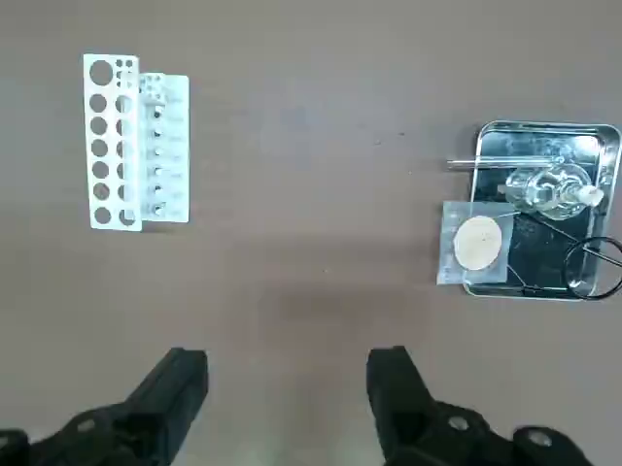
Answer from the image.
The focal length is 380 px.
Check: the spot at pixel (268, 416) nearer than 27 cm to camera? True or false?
false
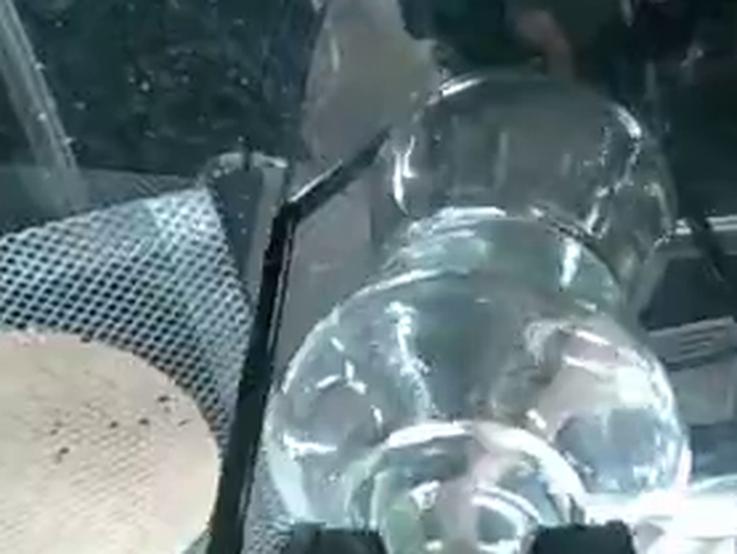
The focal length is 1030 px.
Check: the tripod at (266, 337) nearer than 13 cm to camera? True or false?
false
